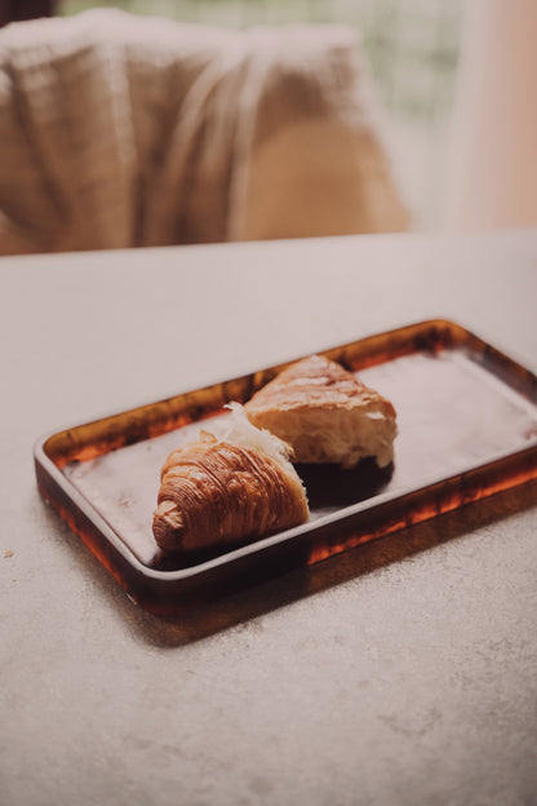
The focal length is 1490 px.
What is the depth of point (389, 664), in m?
0.714
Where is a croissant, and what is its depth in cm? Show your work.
Position in the image: (227, 490)
Edges: (152, 521), (292, 466)
Size in pixels = √((292 - 152)² + (521 - 466)²) = 150 px
Real size ≈ 7.5 cm
Depth = focal length · real size / size in pixels = 1490 · 7.5 / 150 = 74.5 cm
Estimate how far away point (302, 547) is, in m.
0.747
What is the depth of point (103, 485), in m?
0.799
